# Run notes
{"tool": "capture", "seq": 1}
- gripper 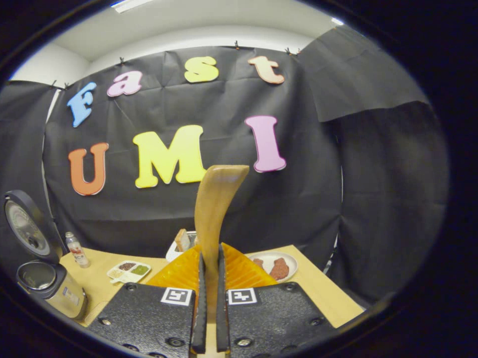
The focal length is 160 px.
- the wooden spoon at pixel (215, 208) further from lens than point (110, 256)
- no
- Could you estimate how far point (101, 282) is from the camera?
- 11 inches
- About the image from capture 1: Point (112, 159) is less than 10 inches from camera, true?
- no
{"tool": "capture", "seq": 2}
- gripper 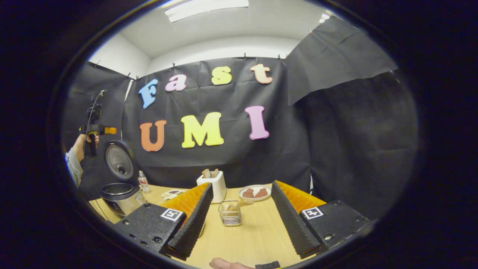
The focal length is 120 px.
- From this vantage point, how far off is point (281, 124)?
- 36 inches
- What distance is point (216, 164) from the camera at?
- 34 inches
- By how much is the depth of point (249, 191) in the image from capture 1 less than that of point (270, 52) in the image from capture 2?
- 11 inches
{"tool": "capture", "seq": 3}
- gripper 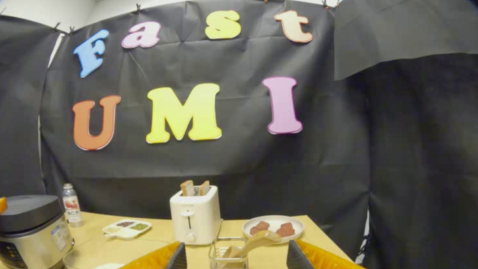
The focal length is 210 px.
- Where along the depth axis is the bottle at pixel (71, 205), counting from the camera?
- 21 inches
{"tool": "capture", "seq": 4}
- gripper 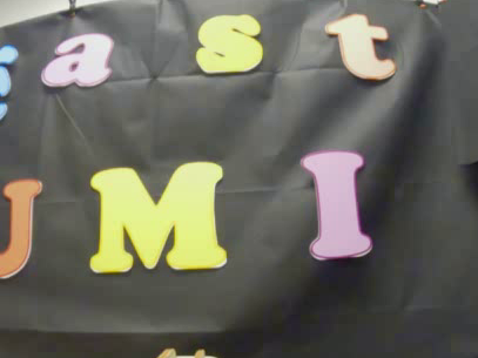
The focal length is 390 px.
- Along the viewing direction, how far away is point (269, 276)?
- 33 inches
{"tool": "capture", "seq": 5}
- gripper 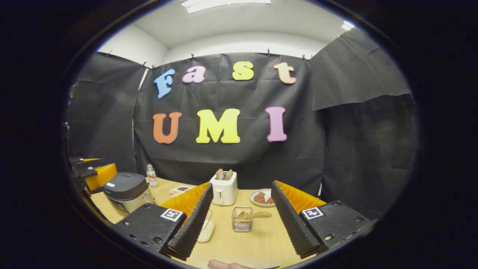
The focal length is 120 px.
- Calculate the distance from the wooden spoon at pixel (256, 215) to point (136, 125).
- 48 inches
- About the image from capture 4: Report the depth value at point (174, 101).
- 38 inches
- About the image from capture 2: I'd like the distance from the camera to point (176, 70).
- 36 inches
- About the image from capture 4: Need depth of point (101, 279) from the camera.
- 33 inches
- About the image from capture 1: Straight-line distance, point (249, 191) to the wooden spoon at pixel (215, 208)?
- 24 inches
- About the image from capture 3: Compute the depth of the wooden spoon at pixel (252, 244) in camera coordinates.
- 11 inches
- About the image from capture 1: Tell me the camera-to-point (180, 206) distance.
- 26 inches
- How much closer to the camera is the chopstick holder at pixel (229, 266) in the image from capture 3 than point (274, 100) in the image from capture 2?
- 24 inches
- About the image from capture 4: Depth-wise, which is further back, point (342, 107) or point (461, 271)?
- point (342, 107)
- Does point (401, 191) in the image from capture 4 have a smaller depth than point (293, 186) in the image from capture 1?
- no
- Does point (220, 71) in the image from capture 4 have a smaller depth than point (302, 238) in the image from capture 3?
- no
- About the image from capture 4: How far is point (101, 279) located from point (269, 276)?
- 16 inches
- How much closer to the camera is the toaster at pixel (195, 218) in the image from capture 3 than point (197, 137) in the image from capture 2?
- 16 inches
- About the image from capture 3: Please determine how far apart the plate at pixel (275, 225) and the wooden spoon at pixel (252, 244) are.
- 14 inches
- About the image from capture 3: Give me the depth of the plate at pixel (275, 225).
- 24 inches
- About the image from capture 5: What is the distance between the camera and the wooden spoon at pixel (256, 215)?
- 11 inches
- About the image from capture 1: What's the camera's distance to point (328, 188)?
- 29 inches
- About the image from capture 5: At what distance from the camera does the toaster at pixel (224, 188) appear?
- 20 inches
